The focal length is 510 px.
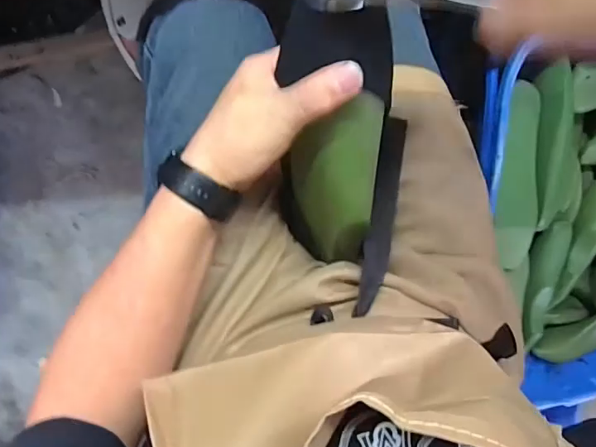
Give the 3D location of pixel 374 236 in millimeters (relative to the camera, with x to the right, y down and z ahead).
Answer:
(60, 10, 395)

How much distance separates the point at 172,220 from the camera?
1.091ft

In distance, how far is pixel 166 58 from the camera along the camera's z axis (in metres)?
0.428

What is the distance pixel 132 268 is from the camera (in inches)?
12.99

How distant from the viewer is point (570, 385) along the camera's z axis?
2.440 ft

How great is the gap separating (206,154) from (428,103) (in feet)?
0.681

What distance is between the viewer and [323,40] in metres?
0.298

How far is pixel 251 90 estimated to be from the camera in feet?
1.085

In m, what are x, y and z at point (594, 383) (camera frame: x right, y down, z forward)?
(0.543, 0.266, 0.760)

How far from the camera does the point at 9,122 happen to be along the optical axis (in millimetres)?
921

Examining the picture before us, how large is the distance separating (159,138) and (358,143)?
0.186 metres

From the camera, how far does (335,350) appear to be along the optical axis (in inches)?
11.80

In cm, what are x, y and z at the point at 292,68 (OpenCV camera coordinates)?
(0.0, -9.9, 31.8)

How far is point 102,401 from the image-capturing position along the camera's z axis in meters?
0.315
